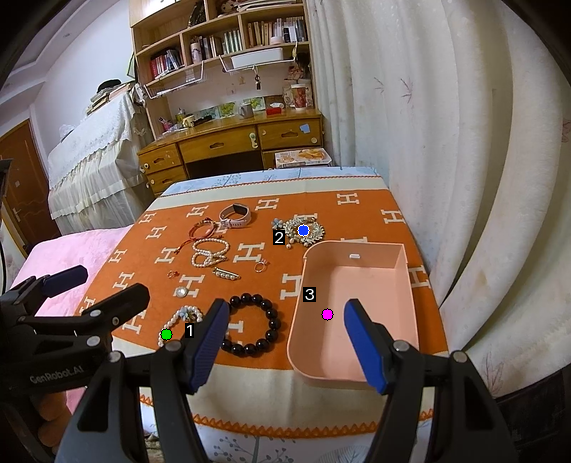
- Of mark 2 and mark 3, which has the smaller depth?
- Of mark 2 and mark 3, the one in front from the camera's view is mark 3.
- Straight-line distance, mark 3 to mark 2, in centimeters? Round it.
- The distance separating mark 3 and mark 2 is roughly 17 centimeters.
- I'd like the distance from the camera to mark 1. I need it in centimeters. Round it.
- In this image, the depth of mark 1 is roughly 26 centimeters.
